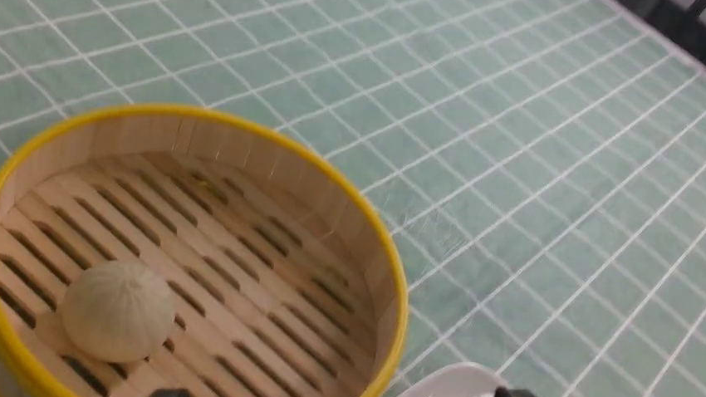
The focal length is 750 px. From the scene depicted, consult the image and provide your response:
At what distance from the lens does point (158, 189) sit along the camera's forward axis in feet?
1.424

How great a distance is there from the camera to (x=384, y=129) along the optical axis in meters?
0.606

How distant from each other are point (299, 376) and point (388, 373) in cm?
4.8

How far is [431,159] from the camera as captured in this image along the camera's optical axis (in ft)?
1.973

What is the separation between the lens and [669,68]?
89.2cm

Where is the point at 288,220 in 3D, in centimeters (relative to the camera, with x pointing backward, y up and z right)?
(-44.9, -1.3, -3.9)

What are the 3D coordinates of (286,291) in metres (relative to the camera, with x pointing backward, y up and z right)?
(-0.415, -0.052, -0.037)

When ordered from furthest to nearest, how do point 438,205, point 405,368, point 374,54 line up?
point 374,54
point 438,205
point 405,368

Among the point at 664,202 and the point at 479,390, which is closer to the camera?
the point at 479,390

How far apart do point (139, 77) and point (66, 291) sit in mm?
228

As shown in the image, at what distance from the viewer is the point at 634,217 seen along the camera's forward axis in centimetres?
65.4

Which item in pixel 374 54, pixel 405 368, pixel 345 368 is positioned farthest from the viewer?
pixel 374 54

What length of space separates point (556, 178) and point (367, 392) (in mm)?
364

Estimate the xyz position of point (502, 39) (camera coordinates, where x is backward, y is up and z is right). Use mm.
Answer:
(-787, 162, 151)

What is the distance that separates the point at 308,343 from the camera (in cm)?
39.7

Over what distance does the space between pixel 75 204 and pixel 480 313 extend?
0.267 metres

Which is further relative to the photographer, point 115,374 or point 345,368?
point 345,368

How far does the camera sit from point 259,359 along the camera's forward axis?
380 millimetres

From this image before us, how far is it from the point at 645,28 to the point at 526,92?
304 millimetres

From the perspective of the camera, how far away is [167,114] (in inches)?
17.24

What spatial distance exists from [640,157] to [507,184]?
18.6 centimetres

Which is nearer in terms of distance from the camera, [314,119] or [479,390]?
[479,390]

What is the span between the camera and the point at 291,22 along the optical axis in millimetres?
662
